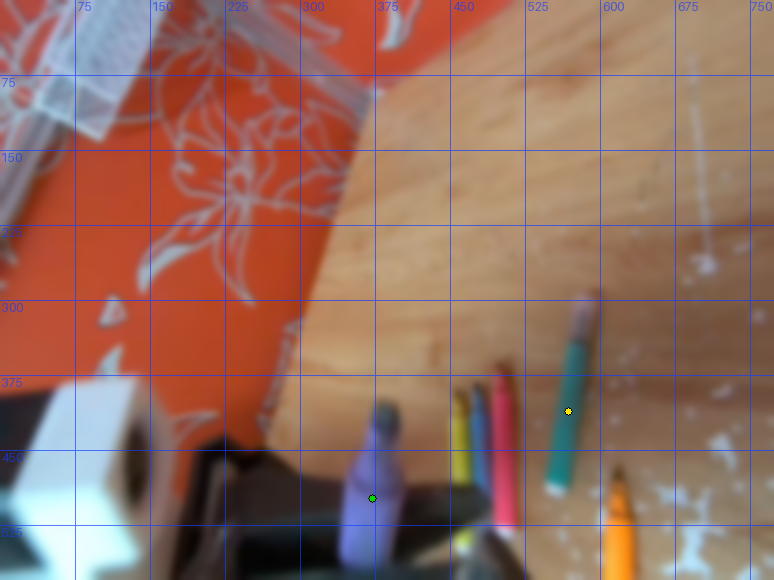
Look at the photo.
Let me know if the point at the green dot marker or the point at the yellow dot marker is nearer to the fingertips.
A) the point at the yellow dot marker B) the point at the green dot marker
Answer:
B
